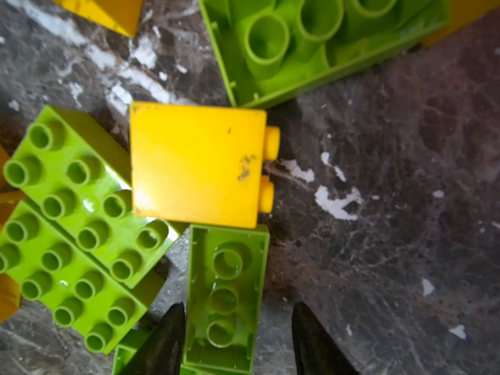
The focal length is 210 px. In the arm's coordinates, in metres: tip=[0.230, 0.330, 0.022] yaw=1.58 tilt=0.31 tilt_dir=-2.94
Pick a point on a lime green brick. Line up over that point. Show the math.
Lime green brick: pixel (227, 252)
Spot straight below the gripper: (237, 312)
Offset right in the picture ≈ -0.005 m
Offset up in the picture ≈ 0.028 m
Picture right, in the arm's axes = (cos(yaw), sin(yaw)) = (cos(1.58), sin(1.58)) = (-0.009, 1.000)
Picture up, in the arm's axes = (-sin(yaw), cos(yaw)) = (-1.000, -0.009)
Move = offset right * picture right + offset up * picture up = -0.005 * (-0.009, 1.000) + 0.028 * (-1.000, -0.009) = (-0.028, -0.005) m
Target = tip + move = (0.230, 0.330) + (-0.028, -0.005) = (0.202, 0.325) m
Length of the move = sqrt((-0.028)^2 + (-0.005)^2) = 0.028 m
Lined up before the move (within 0.02 m)? 0.028 >= 0.02, so no
